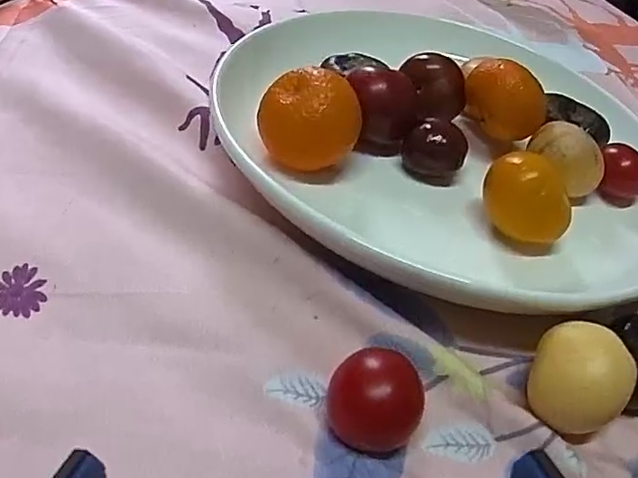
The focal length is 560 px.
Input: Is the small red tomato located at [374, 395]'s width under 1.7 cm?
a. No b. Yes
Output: a
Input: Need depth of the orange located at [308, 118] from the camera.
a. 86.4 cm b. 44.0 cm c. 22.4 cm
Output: c
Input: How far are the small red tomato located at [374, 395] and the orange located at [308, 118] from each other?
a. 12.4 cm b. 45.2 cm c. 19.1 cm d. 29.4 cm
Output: a
